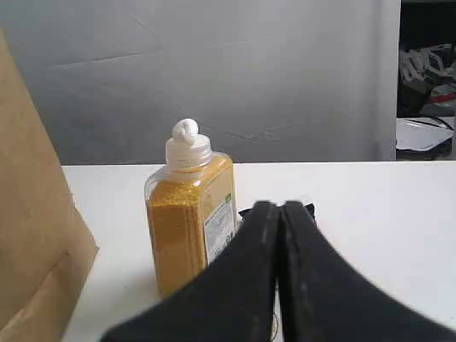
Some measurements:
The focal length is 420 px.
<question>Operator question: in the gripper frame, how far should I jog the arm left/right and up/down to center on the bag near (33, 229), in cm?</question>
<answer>left by 18.8 and down by 11.5</answer>
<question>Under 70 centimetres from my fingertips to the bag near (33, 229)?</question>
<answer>Yep.</answer>
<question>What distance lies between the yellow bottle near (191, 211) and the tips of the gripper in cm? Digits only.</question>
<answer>26.0</answer>
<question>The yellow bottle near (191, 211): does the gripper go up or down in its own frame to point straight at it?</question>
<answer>down</answer>
